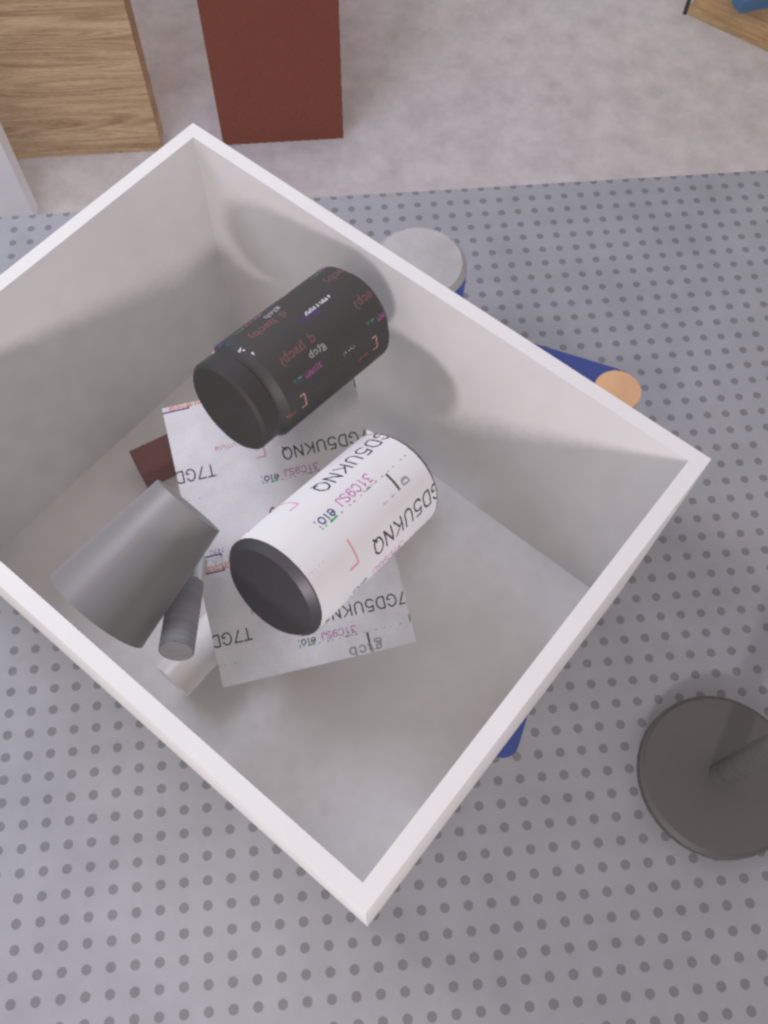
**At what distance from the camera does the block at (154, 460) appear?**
73.1cm

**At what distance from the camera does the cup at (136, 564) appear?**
52.4cm

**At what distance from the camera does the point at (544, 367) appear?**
54.3cm

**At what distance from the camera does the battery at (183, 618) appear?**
55.1cm

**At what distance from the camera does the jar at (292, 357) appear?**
53.7cm

